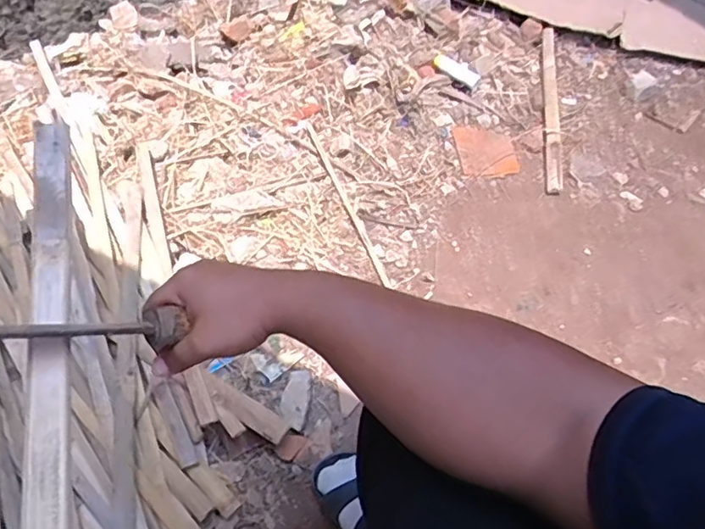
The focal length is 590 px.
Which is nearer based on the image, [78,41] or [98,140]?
[98,140]

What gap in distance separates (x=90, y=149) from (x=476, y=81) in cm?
86.4

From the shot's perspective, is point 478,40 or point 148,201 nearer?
point 148,201

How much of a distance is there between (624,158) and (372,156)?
56.5 centimetres

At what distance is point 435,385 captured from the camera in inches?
15.07

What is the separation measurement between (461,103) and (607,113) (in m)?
0.353

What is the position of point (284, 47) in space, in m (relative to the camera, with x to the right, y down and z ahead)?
(-0.167, -0.532, 1.448)

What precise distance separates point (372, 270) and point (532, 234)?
1.106 ft

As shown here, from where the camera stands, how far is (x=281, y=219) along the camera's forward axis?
1.105 m

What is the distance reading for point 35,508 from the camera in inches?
14.31

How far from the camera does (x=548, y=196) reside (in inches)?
46.85

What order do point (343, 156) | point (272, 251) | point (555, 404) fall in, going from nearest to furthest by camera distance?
point (555, 404) < point (272, 251) < point (343, 156)

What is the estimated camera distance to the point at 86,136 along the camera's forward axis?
120.8cm

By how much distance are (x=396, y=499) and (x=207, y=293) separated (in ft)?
0.727

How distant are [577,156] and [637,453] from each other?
1.052 metres

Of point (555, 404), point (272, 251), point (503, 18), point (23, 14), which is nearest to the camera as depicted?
point (555, 404)

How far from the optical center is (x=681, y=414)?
0.336 meters

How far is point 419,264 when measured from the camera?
108.8cm

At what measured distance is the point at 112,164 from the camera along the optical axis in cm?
116.4

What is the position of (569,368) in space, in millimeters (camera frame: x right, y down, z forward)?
(139, 66, 377)

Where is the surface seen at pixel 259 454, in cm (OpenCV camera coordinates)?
(-13.4, 27.6, 85.7)

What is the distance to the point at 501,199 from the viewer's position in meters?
1.199

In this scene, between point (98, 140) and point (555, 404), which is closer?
point (555, 404)
